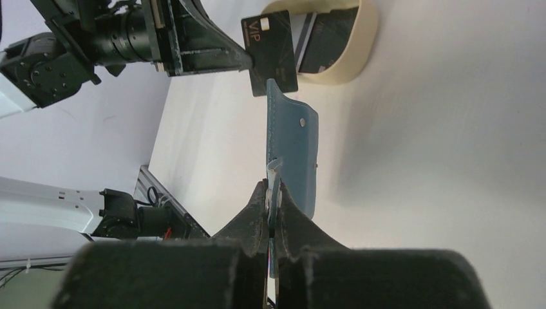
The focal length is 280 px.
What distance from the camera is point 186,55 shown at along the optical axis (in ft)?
1.02

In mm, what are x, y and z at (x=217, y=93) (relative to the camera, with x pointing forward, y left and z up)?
(551, 115, 121)

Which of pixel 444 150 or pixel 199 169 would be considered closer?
pixel 444 150

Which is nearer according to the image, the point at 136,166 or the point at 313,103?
the point at 313,103

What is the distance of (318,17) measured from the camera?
1.169 ft

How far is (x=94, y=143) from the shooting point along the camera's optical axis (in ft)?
2.48

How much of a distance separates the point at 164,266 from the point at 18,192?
534 mm

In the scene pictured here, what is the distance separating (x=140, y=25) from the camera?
0.980 feet

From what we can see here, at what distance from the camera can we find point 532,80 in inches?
7.55

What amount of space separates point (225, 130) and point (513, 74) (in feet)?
1.32

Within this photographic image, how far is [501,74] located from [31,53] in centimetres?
43.8

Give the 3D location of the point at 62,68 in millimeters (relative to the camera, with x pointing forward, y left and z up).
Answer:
(307, 238, 97)

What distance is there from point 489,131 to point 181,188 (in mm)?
549

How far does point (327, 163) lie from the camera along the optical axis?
1.035ft

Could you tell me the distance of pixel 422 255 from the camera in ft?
0.11

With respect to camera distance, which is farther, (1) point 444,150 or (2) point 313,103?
(2) point 313,103

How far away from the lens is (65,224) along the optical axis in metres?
0.46

